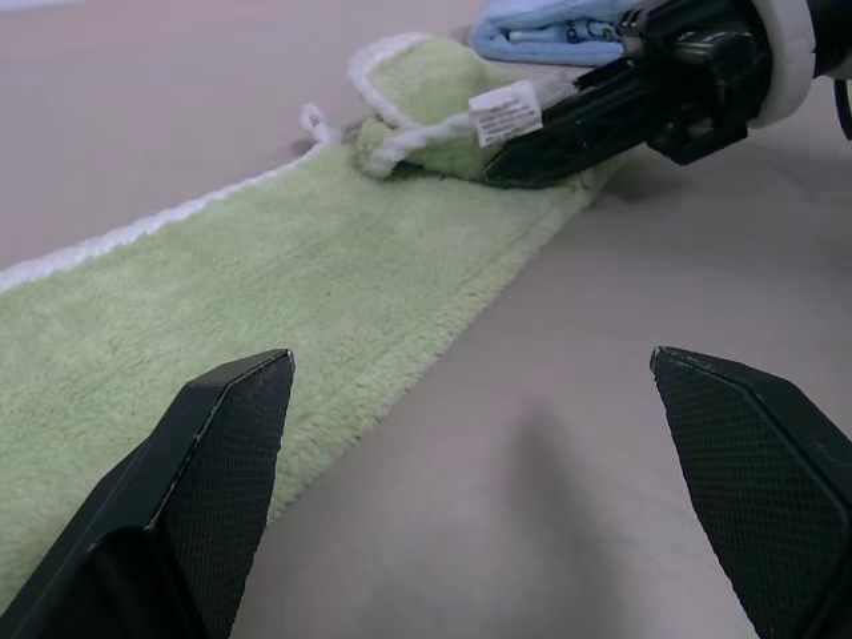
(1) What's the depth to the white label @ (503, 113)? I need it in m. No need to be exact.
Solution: 0.20
